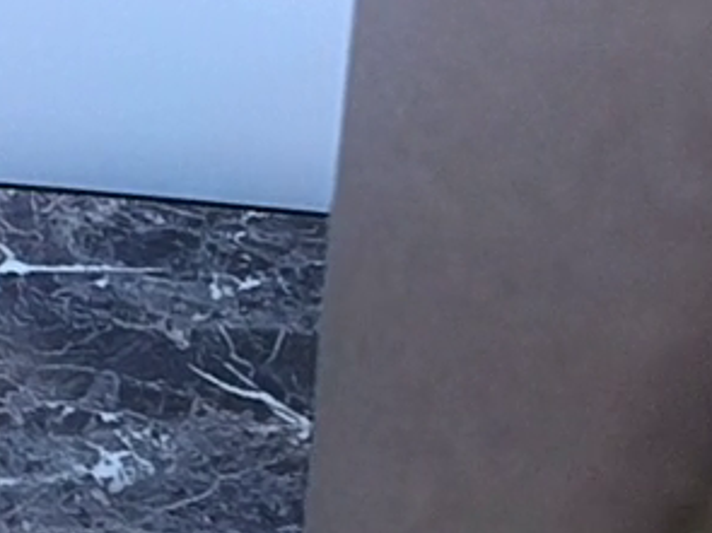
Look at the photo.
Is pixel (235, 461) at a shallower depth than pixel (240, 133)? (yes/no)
Yes
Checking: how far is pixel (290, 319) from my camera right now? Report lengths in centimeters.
Roughly 56 cm from the viewpoint.
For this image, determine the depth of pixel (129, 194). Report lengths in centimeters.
63 cm or so.
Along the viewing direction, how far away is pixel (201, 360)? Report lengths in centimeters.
Roughly 49 cm from the viewpoint.
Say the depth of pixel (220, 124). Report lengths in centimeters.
That's 62 cm.
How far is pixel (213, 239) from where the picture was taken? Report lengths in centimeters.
Looks like 59 cm.
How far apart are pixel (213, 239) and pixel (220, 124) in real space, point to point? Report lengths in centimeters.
I get 9 cm.
